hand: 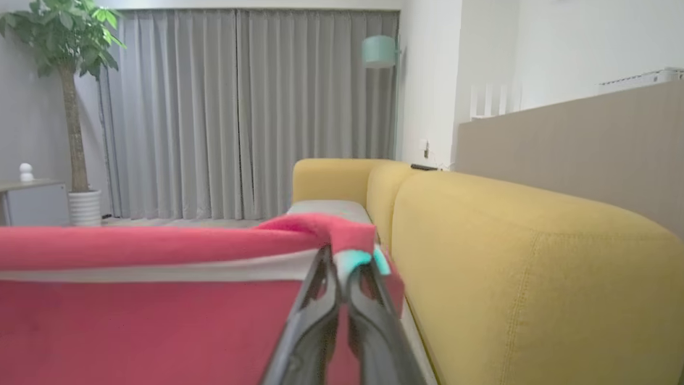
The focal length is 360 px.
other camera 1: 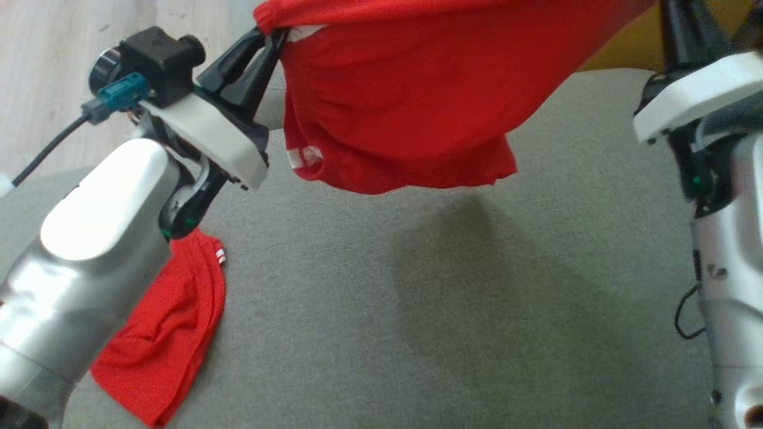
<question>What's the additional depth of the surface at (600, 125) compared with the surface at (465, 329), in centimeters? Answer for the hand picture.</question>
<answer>around 15.5 cm</answer>
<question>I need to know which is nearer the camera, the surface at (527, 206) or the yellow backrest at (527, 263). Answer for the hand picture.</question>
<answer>the yellow backrest at (527, 263)</answer>
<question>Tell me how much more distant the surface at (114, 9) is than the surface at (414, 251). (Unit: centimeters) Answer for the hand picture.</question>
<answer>around 232.3 cm</answer>
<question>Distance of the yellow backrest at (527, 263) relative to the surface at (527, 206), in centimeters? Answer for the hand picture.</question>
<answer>around 13.9 cm</answer>
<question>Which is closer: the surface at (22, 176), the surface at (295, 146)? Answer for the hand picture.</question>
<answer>the surface at (22, 176)</answer>
